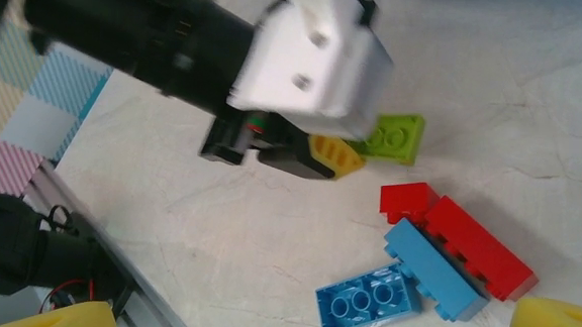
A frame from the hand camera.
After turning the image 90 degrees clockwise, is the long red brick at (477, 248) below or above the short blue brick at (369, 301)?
Below.
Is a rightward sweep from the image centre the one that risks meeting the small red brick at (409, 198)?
Yes.
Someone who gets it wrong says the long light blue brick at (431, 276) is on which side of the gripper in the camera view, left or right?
Left.
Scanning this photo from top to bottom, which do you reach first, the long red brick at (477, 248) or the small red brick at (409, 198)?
The small red brick.
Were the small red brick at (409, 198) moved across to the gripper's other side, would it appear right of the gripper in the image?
No.
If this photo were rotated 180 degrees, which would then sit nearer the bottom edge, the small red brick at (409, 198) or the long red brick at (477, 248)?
The small red brick.
